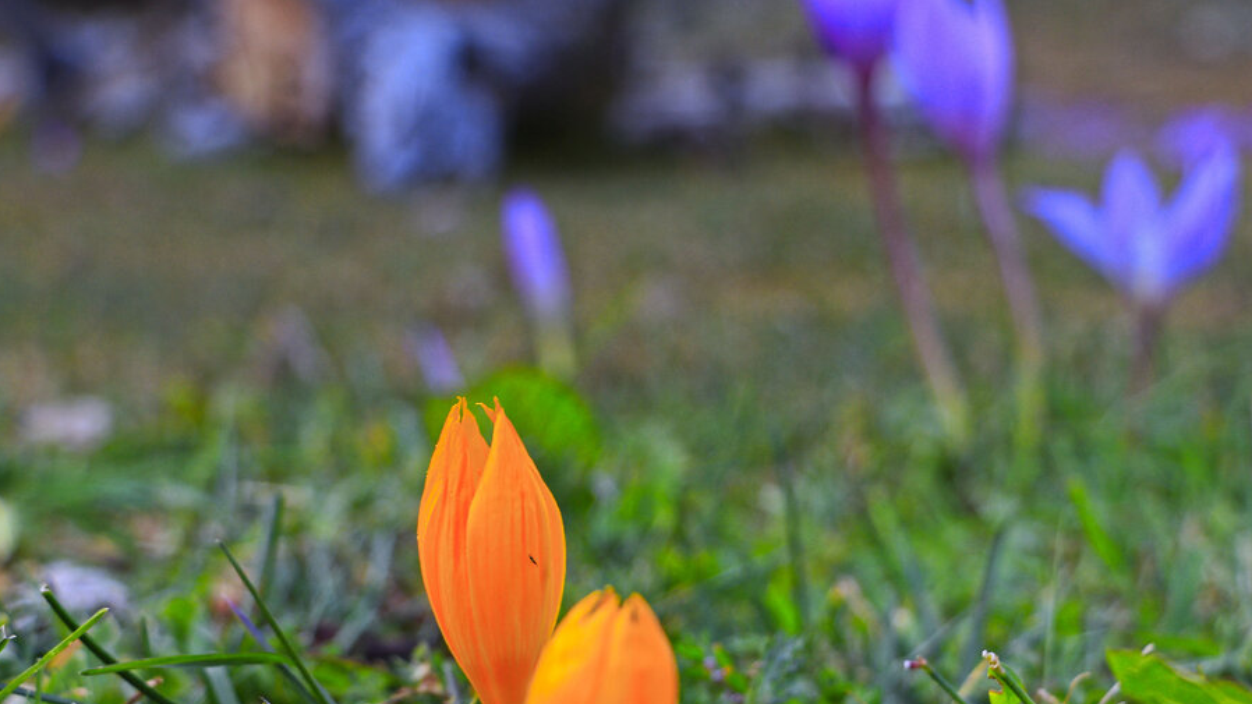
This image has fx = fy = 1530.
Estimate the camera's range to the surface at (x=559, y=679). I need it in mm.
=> Looks like 165 mm.
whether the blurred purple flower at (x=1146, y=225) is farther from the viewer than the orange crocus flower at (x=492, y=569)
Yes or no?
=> yes
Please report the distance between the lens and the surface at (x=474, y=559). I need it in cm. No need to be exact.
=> Looks like 18 cm.
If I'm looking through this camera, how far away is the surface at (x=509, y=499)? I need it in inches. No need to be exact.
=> It's roughly 7 in from the lens.
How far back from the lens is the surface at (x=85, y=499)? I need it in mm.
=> Depth: 397 mm.
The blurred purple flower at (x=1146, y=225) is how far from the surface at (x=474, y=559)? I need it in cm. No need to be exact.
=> I'd say 29 cm.
